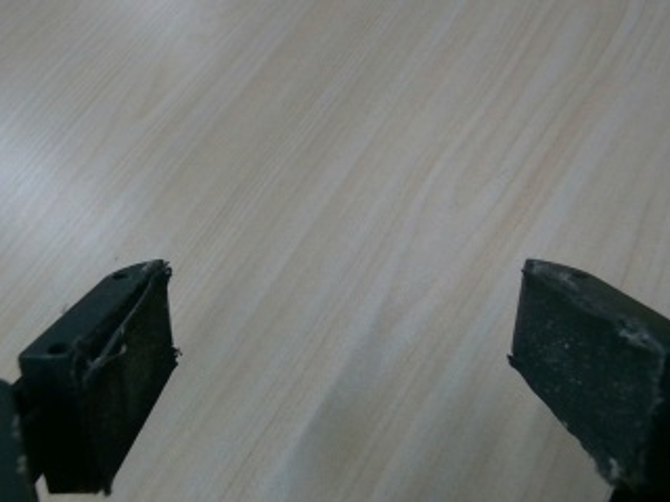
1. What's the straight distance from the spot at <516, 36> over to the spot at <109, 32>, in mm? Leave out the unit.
263
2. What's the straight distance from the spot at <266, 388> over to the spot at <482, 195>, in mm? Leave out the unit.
94
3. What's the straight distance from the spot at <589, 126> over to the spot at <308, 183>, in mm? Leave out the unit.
98
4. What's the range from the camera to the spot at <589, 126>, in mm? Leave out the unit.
154
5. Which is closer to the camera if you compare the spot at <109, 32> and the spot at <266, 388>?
spot at <266, 388>
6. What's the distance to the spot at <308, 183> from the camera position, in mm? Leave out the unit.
178
